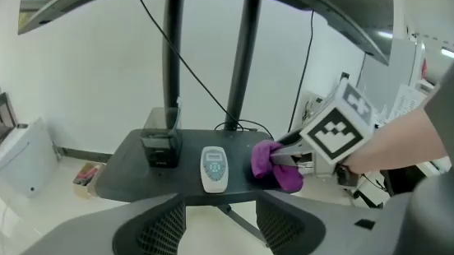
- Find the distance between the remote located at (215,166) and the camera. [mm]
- about 251mm
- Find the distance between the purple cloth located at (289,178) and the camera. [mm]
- about 247mm
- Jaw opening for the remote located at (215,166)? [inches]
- about 2.2in
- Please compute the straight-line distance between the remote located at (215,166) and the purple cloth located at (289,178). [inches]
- about 6.6in
